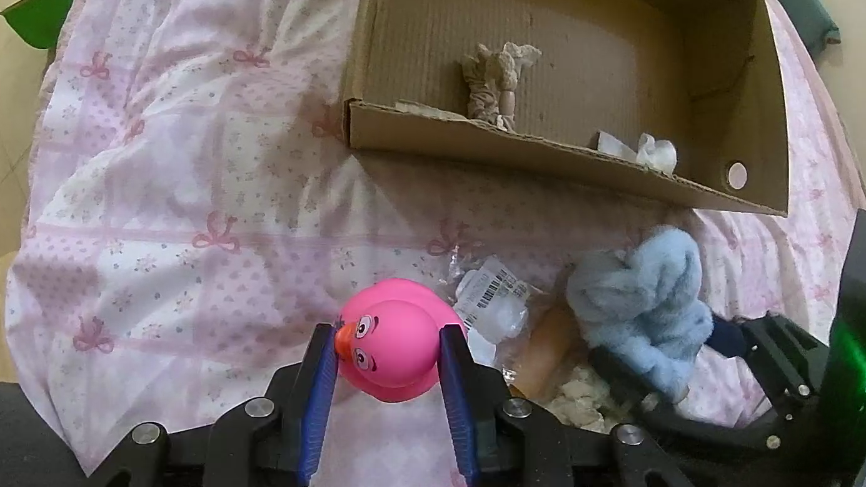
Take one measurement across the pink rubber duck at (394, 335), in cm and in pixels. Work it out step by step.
True size ≈ 4.2 cm
Endpoints: (365, 392), (421, 284)
Size in the image = √((421 - 365)² + (392 - 284)²) = 122 px
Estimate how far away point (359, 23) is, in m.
0.12
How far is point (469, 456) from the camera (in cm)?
7.0
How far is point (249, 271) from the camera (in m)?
0.18
